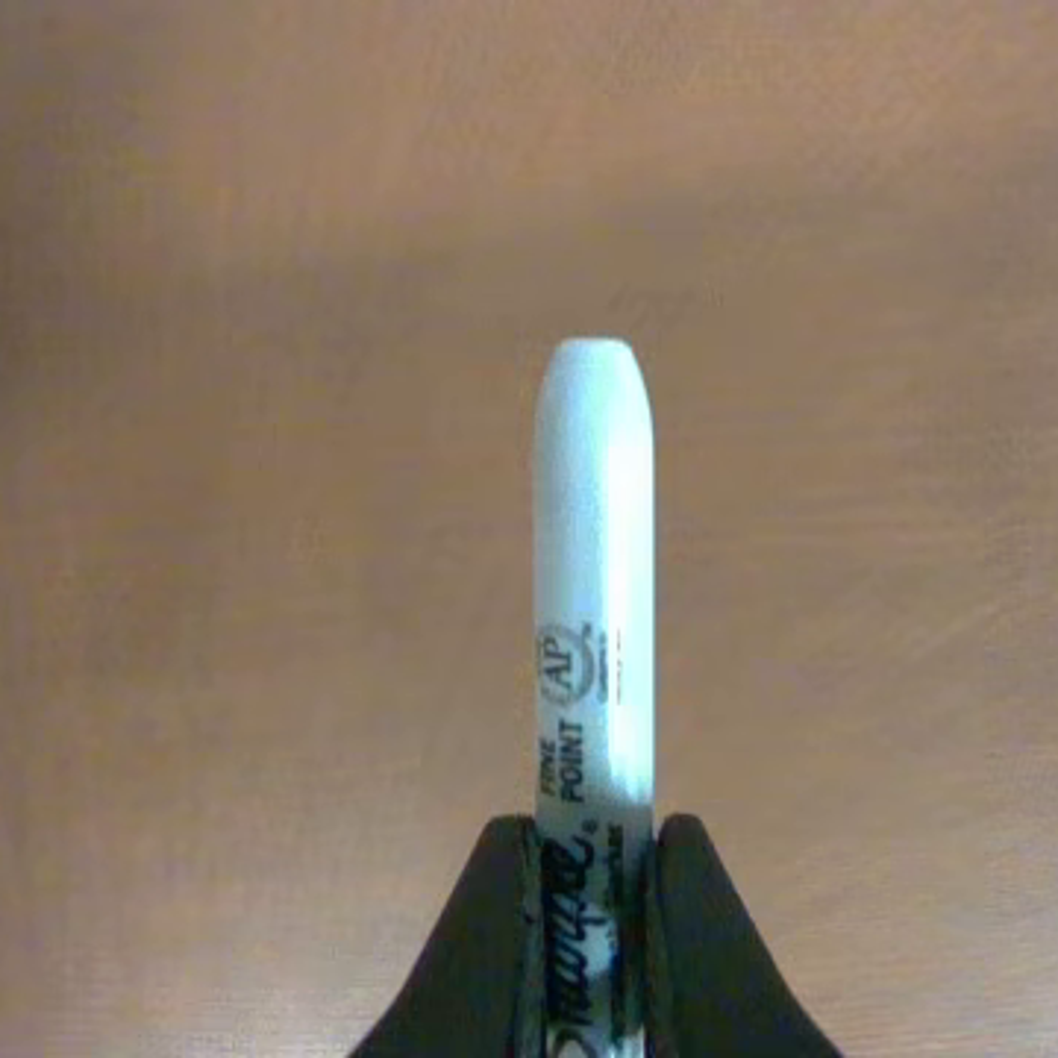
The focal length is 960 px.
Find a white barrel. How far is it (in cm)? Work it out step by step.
Pixel: (592, 407)
Opposite edges: (539, 697), (650, 697)
Span in pixels = 650 − 539 = 111 px
Actual span ≈ 1.0 cm
Distance from the camera = focal length × actual span ÷ span in pixels = 960 × 1.0 ÷ 111 = 8.6 cm
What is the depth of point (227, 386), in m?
0.273
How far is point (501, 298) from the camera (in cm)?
26.7
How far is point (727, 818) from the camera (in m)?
0.252
